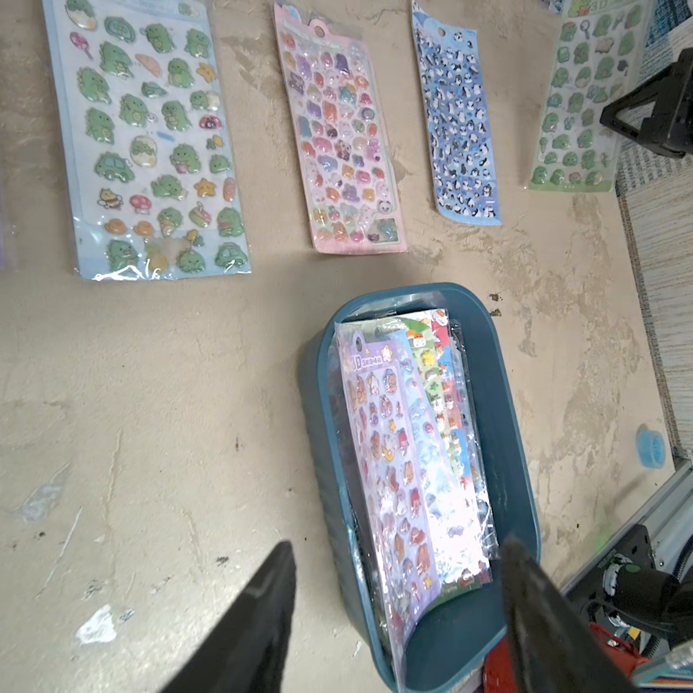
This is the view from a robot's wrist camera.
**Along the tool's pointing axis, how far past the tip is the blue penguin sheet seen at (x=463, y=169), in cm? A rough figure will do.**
39

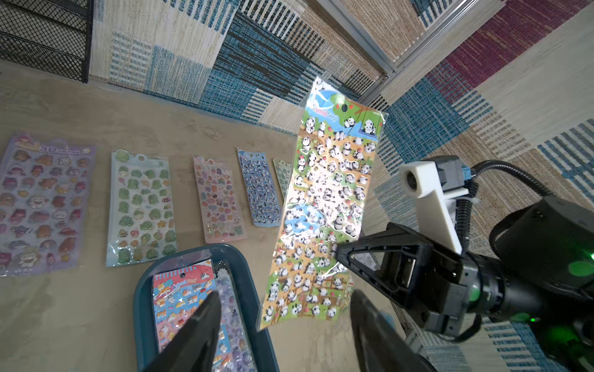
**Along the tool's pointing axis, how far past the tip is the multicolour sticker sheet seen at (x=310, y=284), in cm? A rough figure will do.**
8

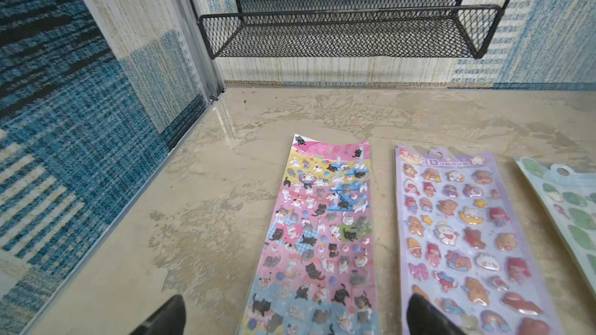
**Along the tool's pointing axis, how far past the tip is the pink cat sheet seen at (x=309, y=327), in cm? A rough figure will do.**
3

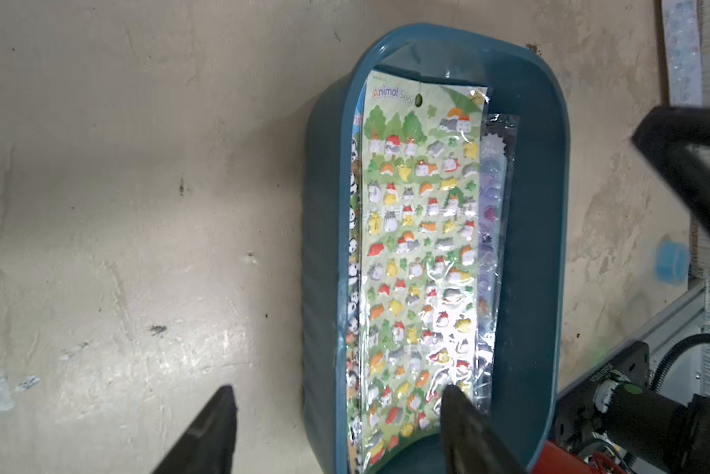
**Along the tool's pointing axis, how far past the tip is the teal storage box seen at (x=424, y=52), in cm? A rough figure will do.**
13

